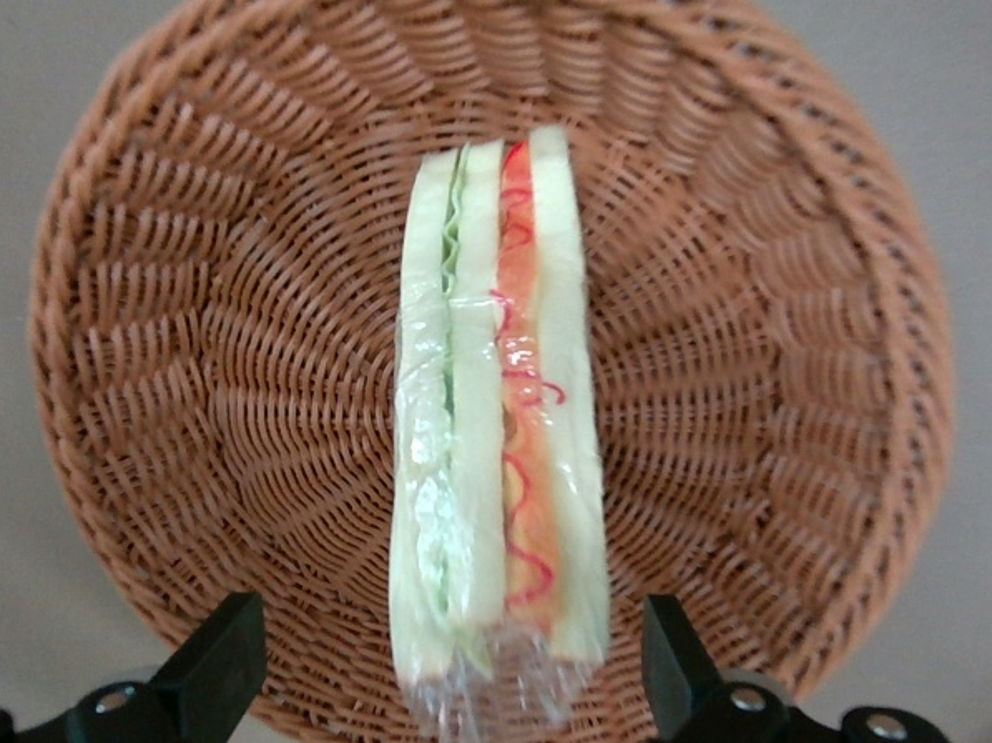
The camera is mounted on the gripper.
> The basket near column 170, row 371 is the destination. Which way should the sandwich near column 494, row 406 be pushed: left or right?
left
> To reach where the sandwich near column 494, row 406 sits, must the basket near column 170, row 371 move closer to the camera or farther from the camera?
closer
